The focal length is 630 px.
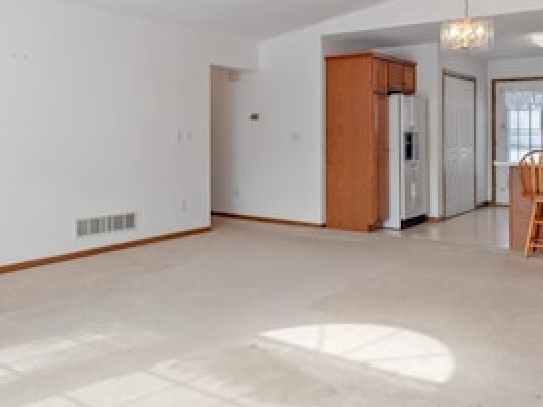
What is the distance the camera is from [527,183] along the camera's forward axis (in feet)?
21.0

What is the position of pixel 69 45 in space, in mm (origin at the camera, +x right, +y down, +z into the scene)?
(-1889, -1477, 5624)

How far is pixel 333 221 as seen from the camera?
26.8 ft

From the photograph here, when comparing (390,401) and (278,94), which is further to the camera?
(278,94)

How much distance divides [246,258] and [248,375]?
293 centimetres

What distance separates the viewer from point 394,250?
22.2 ft

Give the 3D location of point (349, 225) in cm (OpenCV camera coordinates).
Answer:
(91, 24, 804)

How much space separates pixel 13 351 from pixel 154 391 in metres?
0.99

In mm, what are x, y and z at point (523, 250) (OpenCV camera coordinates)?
(2390, 416, 6650)

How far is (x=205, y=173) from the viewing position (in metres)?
7.64

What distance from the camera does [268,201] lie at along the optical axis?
855 centimetres

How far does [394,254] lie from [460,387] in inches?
131

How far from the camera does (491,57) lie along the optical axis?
10.4m

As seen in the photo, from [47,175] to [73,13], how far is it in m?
1.55

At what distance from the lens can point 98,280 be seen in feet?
16.9

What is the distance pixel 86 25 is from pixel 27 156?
4.66ft

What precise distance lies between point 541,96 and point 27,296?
28.3 ft

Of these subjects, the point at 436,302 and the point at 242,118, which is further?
the point at 242,118

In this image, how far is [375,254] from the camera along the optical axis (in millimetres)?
6531

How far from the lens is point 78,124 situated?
5.81 metres

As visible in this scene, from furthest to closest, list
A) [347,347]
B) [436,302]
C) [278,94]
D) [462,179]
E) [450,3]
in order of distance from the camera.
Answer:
[462,179] > [278,94] > [450,3] > [436,302] > [347,347]

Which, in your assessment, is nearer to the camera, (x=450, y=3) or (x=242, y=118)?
(x=450, y=3)

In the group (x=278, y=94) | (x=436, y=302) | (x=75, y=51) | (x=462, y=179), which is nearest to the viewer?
(x=436, y=302)
